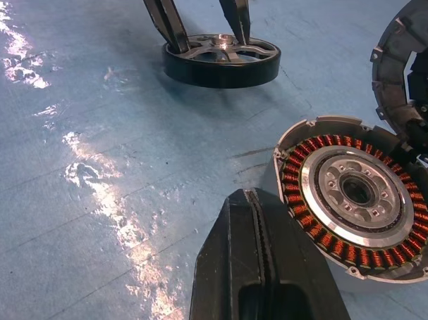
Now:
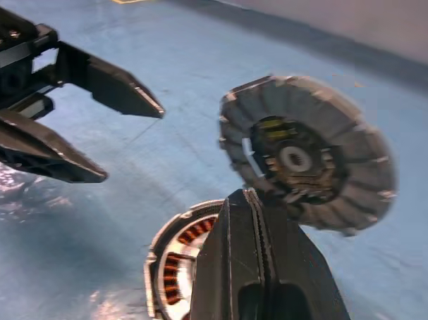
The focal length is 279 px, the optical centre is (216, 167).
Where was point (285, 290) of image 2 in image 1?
on the gripper
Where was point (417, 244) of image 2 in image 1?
out of view
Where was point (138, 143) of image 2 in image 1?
hidden
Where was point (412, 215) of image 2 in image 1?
out of view
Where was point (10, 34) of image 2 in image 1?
out of view
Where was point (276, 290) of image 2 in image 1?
on the gripper
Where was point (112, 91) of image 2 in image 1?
out of view
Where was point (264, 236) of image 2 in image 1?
on the gripper
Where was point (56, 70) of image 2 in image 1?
out of view
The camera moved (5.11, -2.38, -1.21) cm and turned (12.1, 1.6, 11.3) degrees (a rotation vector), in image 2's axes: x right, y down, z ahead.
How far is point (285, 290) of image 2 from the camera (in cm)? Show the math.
In image 1: it moves with the camera, so can't triangulate
Depth ≈ 6.1 cm
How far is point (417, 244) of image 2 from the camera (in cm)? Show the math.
In image 1: out of view, so can't triangulate
Depth ≈ 19.8 cm
